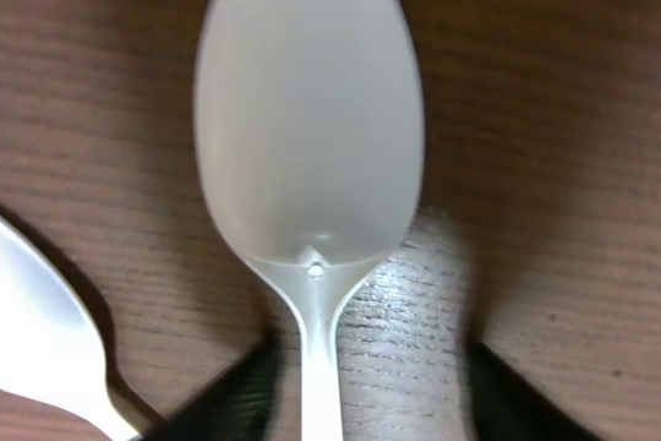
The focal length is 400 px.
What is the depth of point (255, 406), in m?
0.079
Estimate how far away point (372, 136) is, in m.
0.066
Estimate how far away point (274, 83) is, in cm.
6.2
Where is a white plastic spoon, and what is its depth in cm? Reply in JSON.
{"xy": [310, 105], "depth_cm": 6.3}
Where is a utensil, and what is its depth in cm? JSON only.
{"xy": [38, 349], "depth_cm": 9.1}
